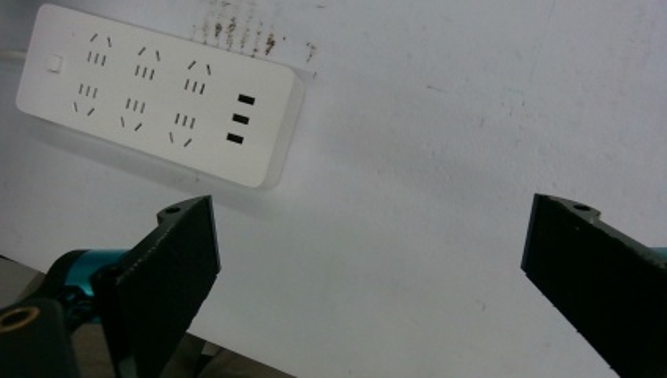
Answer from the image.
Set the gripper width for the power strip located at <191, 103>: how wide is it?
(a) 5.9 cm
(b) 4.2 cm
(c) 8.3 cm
c
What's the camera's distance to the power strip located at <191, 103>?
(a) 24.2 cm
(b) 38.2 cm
a
